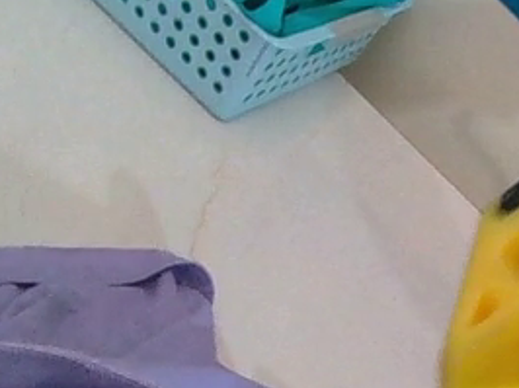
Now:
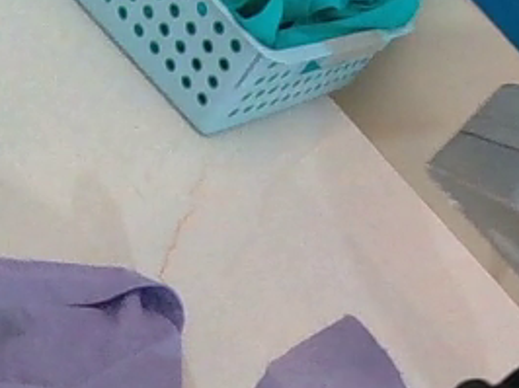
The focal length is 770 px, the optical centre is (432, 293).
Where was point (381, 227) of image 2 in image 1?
[393, 194]
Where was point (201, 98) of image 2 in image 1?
[217, 87]
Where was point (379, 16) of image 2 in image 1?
out of view
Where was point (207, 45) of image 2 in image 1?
[219, 38]
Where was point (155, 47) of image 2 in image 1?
[171, 42]
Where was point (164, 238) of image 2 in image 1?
[192, 219]
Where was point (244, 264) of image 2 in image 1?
[267, 238]
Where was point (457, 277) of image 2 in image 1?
[469, 238]
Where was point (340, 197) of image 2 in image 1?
[353, 169]
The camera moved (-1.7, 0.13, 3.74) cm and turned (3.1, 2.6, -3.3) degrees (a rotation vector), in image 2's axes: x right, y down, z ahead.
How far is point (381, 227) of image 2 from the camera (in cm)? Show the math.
Same point in image 1: (393, 194)
Lens distortion: small
Corrected for the turn = (393, 194) rotated by (-3.1, -2.6, 3.3) degrees = (363, 233)
Disparity in x = 363 - 381 = -18 px
Pixels from centre = 363 - 432 = -69 px
Depth = (focal length * move right - pixels from centre * move ahead) / disparity = (770 * (-1.7) - (-69) * 3.74) / (-18) = (-1309 - (-258.06)) / (-18) = -1050.94 / (-18) = 58.4 cm
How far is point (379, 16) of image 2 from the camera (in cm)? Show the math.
Same point in image 1: out of view, so can't triangulate
Estimated depth: about 54.9 cm
